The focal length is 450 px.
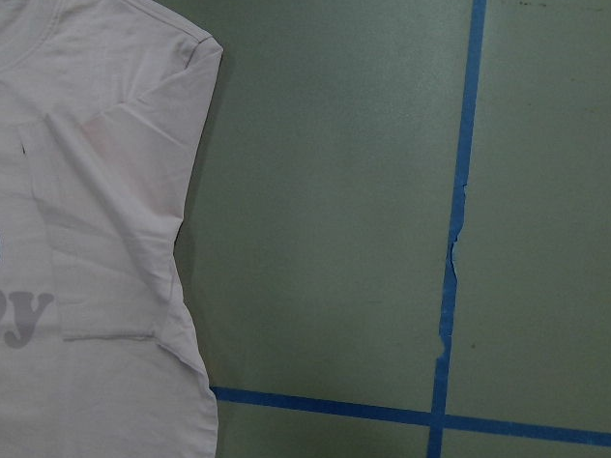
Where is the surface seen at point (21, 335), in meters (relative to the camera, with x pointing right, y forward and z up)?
(-0.218, 0.343, -0.082)

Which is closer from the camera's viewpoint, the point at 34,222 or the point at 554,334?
the point at 554,334

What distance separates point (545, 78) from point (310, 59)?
0.181 metres

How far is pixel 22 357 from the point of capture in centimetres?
34.2

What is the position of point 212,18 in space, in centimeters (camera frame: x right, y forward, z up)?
(-7.4, 35.5, 16.7)

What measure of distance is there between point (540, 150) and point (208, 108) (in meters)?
0.257

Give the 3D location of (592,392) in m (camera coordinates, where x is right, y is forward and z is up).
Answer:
(0.209, 0.324, -0.120)

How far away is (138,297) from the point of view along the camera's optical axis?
13.40 inches

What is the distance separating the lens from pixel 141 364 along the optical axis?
1.116 ft

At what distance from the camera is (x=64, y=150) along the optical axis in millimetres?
353

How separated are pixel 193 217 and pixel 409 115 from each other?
184mm

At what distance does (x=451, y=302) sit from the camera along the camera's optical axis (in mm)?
332

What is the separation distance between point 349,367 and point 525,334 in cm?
13.2

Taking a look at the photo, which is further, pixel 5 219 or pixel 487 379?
pixel 5 219

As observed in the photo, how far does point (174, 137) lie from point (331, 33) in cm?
14.7

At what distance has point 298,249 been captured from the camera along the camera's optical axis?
13.41 inches

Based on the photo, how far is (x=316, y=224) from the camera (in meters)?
0.341

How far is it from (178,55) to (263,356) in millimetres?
243

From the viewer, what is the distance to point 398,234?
13.29 inches

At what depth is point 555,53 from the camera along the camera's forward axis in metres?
0.340
